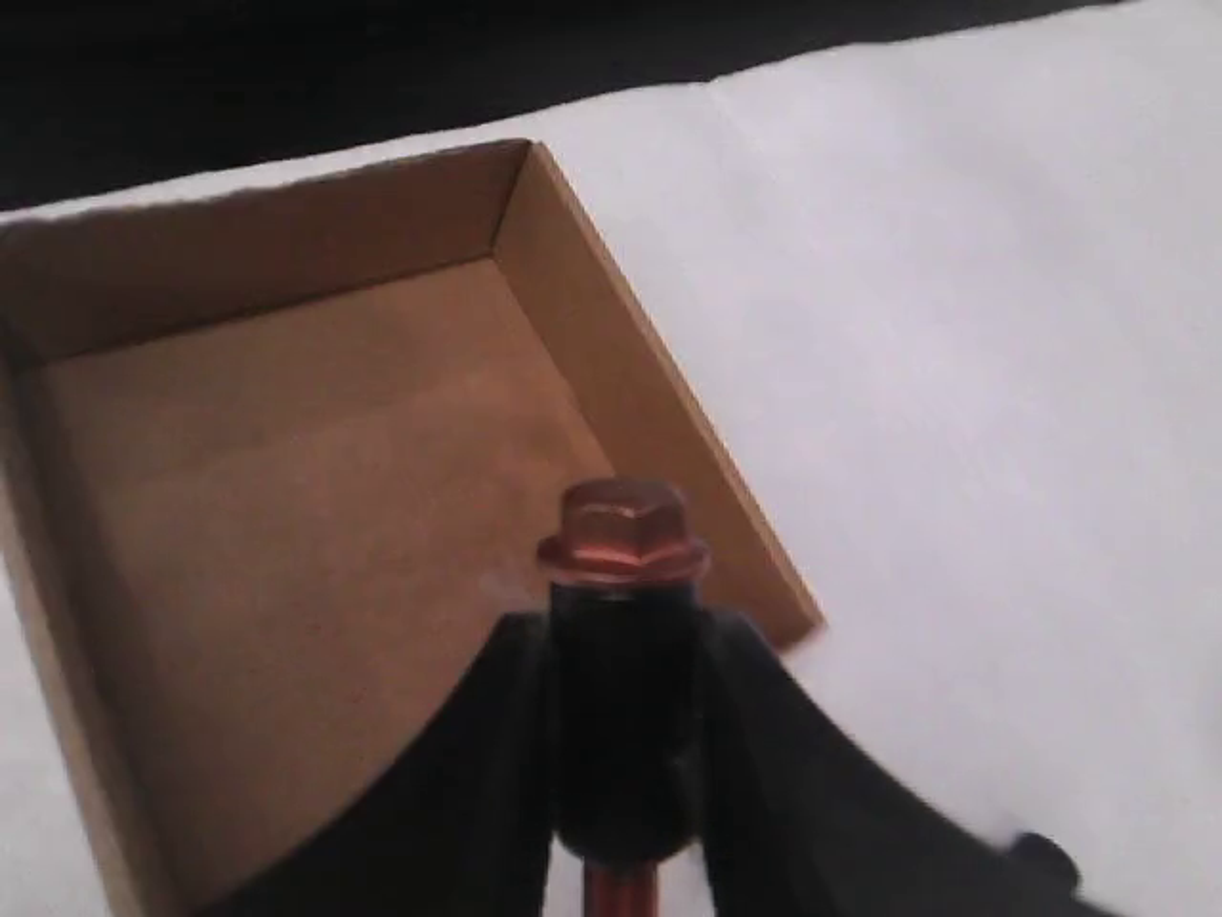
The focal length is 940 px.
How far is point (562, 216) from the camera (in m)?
0.227
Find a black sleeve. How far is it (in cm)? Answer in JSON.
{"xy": [621, 707], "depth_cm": 10.3}
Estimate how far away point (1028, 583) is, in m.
0.272
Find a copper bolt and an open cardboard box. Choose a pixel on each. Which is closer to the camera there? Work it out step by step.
Copper bolt: at (621, 535), depth ~ 10.2 cm
Open cardboard box: at (287, 516), depth ~ 21.6 cm
Depths: 10.2 < 21.6
Closer to the camera: copper bolt
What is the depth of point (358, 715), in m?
0.203
